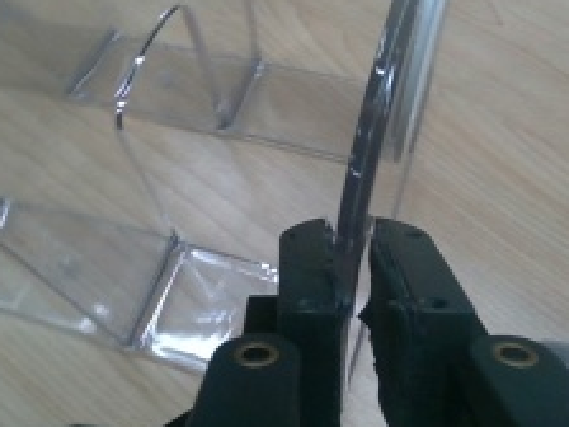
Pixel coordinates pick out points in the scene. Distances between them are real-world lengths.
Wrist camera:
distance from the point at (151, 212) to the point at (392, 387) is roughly 0.169 meters
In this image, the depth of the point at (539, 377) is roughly 0.064 meters.
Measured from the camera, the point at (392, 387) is 0.079 meters away.
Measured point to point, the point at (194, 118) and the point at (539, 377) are 0.211 meters apart.
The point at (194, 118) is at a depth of 0.253 meters.
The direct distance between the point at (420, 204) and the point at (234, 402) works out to 0.171 meters.
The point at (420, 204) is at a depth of 0.220 meters.
